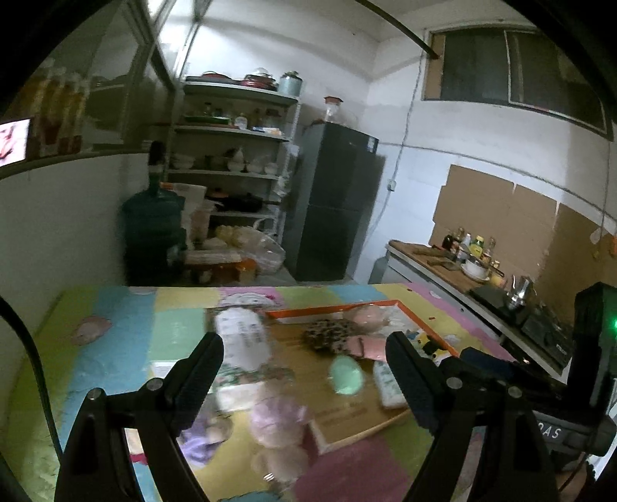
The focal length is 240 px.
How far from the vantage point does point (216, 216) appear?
1.823 m

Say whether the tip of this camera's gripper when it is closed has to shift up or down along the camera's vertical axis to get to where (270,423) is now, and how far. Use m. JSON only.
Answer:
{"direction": "down", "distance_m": 0.104}

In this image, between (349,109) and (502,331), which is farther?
(349,109)

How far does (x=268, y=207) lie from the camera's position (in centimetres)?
204.9

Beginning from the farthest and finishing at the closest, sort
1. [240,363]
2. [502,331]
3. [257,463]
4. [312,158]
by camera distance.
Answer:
[312,158] → [502,331] → [240,363] → [257,463]

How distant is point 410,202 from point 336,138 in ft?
2.652

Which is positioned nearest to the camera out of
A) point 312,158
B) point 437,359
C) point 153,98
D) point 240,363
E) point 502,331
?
point 240,363

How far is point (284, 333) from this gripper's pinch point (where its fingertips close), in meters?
0.243

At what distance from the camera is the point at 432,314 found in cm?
51.4

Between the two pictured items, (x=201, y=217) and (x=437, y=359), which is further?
(x=201, y=217)

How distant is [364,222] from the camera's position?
231.2 centimetres

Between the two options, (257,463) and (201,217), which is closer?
(257,463)

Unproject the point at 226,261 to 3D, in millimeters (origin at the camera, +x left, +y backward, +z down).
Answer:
(343, -971, -35)

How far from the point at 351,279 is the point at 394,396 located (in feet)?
7.602

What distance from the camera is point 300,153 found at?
200.8 centimetres

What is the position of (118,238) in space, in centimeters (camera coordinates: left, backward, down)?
(71.5, -68.6, -11.7)

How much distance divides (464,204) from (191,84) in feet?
7.123

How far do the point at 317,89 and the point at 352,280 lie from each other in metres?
2.070

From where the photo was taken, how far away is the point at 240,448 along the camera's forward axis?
0.184 metres

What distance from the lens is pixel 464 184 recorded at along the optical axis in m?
1.307

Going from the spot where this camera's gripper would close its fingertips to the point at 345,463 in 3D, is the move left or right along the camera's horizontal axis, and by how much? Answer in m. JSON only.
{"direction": "right", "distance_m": 0.041}

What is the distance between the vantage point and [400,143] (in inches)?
71.35

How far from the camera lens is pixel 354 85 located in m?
1.987

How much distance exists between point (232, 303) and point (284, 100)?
6.347ft

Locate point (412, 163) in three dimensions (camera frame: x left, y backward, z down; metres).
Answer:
(-0.899, -1.728, -0.897)

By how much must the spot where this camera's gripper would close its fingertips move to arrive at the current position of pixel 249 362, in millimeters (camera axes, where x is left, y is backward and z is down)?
(59, -100, 63)

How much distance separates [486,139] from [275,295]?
172.0cm
